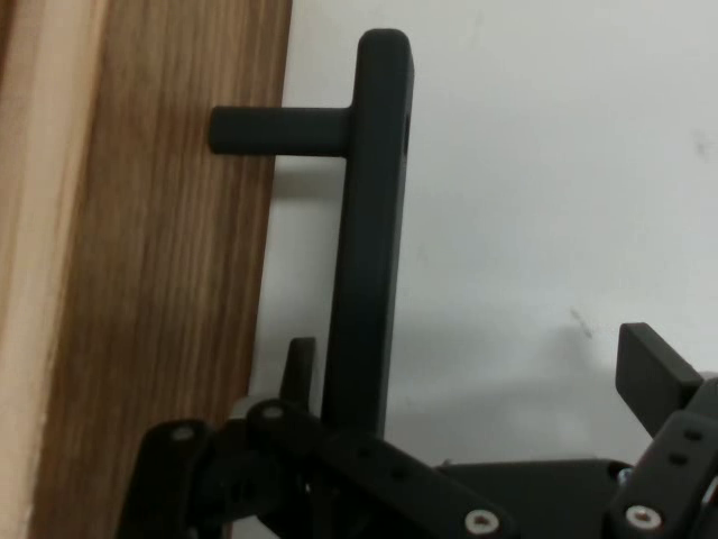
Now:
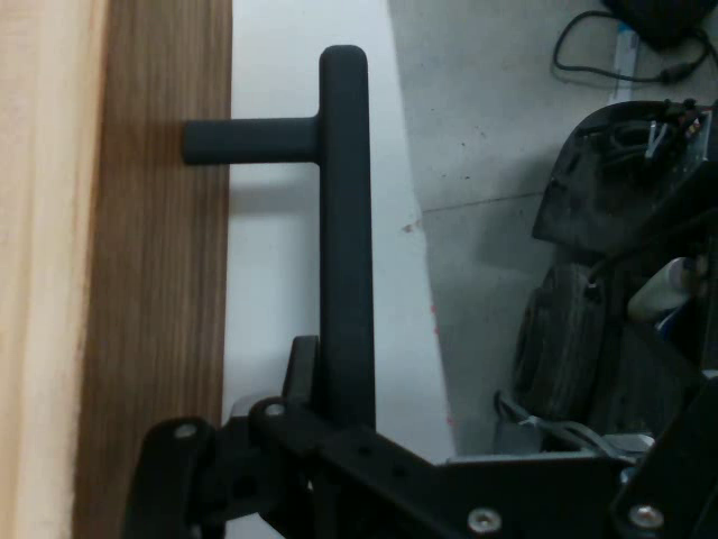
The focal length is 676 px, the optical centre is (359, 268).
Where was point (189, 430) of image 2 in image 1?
on the gripper
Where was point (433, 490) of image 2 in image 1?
on the gripper
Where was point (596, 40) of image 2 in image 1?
out of view
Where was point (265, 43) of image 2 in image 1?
out of view
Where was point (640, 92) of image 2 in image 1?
out of view
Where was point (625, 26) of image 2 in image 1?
out of view
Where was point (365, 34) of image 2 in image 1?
out of view
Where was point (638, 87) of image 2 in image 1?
out of view
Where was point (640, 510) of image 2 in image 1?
on the gripper
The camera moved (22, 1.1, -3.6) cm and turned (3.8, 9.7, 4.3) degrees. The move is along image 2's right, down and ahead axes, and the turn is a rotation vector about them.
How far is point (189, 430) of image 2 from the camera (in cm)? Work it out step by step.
Match in image 1: it moves with the camera, so can't triangulate
Depth by eye: about 12.7 cm
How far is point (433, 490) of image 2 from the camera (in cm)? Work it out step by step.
Match in image 1: it moves with the camera, so can't triangulate
Depth by eye: about 10.1 cm
